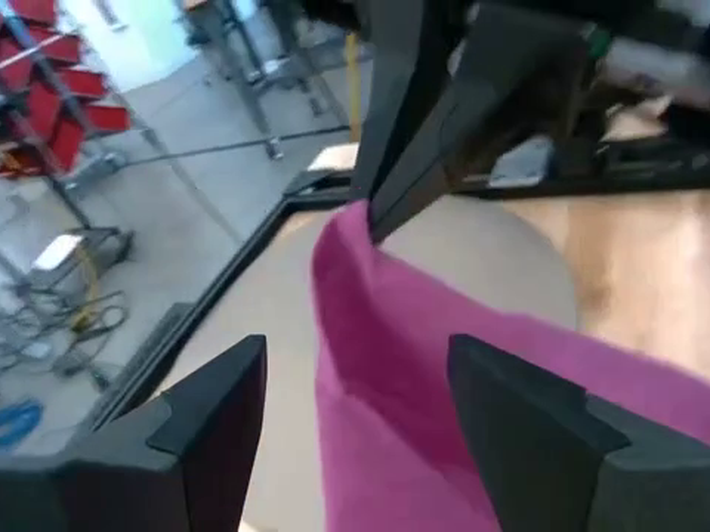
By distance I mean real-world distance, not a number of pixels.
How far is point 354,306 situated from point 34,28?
4.234 metres

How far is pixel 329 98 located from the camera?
348.4 centimetres

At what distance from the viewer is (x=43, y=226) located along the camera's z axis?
3228 mm

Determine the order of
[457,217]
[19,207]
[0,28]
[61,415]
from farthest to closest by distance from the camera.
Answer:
[19,207] → [0,28] → [61,415] → [457,217]

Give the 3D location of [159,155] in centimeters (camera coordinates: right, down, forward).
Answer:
(-165.6, -93.0, 392.3)

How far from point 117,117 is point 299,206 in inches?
150.73

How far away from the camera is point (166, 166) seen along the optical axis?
3786 millimetres

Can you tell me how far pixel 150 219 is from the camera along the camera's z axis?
3099 mm

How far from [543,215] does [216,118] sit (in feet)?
12.984

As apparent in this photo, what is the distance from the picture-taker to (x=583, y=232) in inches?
17.96

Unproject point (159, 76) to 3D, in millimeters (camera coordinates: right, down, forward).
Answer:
(-1951, -1891, 4619)

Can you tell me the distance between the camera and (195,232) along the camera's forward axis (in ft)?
8.987

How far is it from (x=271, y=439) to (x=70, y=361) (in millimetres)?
2185

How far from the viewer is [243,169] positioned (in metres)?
3.186

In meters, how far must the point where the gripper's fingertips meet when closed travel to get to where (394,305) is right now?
0.045

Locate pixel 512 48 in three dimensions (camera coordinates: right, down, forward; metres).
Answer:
(0.043, -0.060, 0.135)

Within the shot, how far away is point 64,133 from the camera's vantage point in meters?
3.484

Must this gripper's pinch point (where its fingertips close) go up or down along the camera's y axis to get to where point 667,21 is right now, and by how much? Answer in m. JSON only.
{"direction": "up", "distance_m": 0.086}

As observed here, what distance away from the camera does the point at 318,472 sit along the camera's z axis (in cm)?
35.2

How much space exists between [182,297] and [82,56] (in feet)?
8.346

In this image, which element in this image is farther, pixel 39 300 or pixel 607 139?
pixel 39 300

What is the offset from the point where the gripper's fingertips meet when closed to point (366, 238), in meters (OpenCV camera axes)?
(0.002, -0.029, 0.041)

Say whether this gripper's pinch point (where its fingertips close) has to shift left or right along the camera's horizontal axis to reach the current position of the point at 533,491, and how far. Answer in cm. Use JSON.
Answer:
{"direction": "right", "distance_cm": 2.6}

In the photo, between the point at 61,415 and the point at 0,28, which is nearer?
the point at 61,415

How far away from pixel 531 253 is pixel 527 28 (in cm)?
35.1

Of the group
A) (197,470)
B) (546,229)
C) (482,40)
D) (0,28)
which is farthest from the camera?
(0,28)

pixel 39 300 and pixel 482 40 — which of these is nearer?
pixel 482 40
